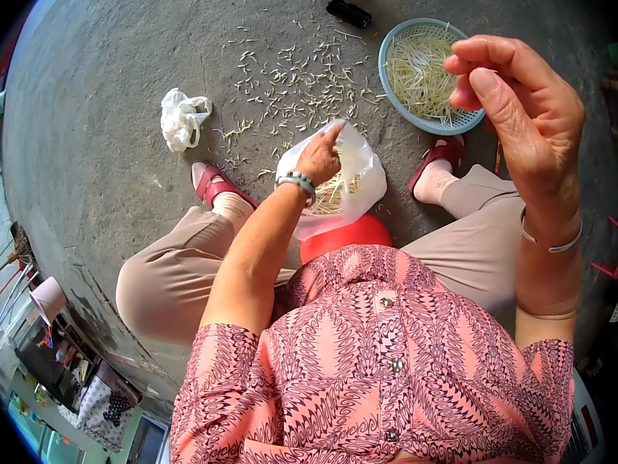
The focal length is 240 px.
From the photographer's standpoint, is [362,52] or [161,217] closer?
[362,52]

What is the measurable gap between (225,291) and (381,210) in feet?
1.629

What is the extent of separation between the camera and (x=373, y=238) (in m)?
0.583

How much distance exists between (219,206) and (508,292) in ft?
1.954

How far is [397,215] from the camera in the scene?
24.97 inches

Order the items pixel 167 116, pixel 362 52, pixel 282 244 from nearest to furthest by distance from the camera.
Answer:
pixel 282 244 < pixel 362 52 < pixel 167 116

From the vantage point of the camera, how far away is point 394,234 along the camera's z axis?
660mm

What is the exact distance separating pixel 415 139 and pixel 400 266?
40.5 centimetres

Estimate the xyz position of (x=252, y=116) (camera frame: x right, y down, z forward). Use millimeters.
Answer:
(-150, -296, 553)

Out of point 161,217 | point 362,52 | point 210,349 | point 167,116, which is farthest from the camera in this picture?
point 161,217

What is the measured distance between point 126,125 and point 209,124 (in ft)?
1.239

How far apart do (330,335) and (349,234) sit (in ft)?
1.285

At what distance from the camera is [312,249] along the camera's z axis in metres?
0.614

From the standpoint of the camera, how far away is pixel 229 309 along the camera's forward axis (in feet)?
0.725

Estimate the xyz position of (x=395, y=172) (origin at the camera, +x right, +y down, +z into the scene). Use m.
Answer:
(0.228, -0.157, 0.587)

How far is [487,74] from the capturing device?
77mm

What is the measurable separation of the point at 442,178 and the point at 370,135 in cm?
21.0

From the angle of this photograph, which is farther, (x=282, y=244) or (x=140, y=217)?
(x=140, y=217)

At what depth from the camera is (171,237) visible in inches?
12.80

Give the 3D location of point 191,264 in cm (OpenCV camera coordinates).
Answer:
(-16.8, 4.7, 30.6)

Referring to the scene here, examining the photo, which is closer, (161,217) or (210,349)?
(210,349)

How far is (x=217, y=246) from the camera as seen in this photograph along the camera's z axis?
390mm

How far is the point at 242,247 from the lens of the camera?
27.7 centimetres
